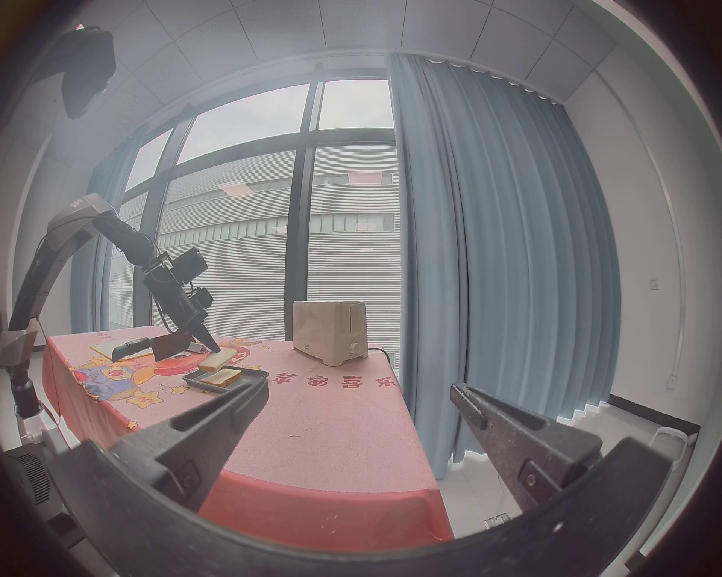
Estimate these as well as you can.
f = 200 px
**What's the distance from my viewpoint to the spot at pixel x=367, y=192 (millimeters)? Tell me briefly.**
The camera is separated from the spot at pixel x=367, y=192 by 1030 millimeters.

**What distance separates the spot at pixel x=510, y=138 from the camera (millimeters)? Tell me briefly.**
The estimated depth of the spot at pixel x=510, y=138 from the camera is 842 millimeters.

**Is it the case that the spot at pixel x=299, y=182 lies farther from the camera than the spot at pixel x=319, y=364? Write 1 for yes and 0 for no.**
1

